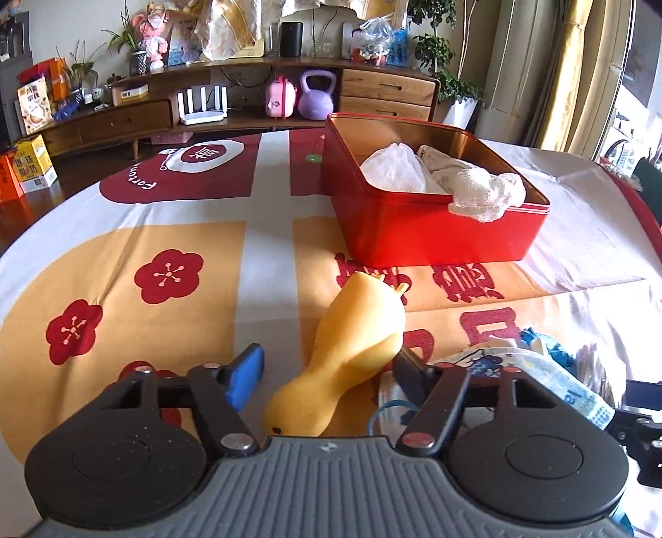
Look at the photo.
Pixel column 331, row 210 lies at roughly 27 cm from the camera.
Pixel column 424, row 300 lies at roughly 21 cm from the camera.
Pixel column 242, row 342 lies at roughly 17 cm from the camera.
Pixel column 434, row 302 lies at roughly 21 cm from the camera.
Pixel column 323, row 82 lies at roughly 133 cm from the camera.
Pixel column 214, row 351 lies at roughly 17 cm from the camera.
